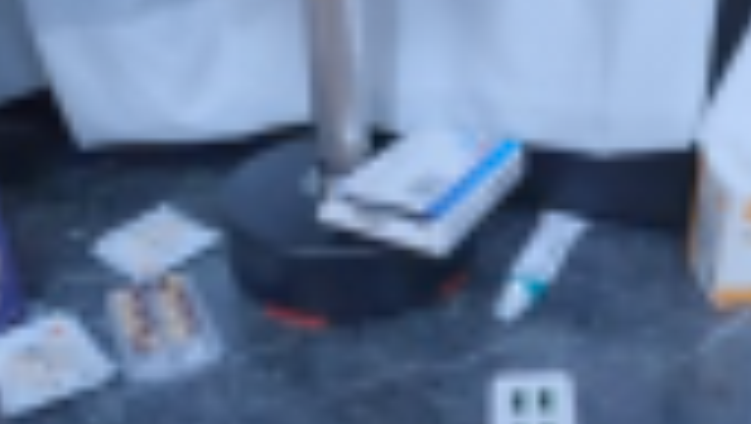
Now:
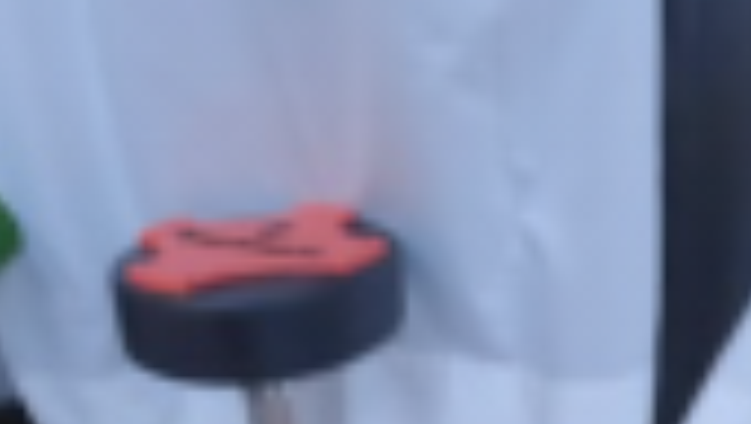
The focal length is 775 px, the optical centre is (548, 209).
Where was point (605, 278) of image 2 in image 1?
out of view
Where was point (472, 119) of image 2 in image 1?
out of view
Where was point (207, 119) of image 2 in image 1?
out of view
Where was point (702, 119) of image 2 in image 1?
out of view
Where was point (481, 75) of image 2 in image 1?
out of view
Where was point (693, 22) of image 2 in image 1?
out of view
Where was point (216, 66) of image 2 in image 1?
out of view
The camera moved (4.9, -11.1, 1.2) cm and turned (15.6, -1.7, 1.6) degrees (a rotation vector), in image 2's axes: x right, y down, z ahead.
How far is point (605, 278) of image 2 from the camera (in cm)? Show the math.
Same point in image 1: out of view, so can't triangulate
Depth ≈ 41.8 cm
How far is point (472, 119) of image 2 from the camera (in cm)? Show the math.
Same point in image 1: out of view, so can't triangulate
Depth ≈ 38.5 cm
